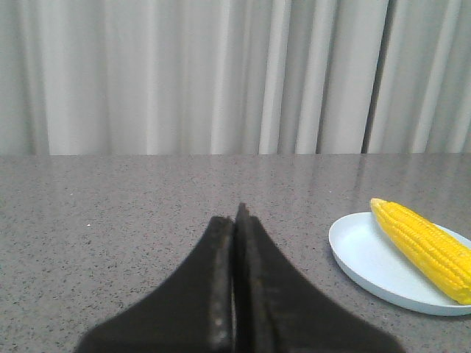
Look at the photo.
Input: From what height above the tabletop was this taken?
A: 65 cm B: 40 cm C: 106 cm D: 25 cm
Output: D
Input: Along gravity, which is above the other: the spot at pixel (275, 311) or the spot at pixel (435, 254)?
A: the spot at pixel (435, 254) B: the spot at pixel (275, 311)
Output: B
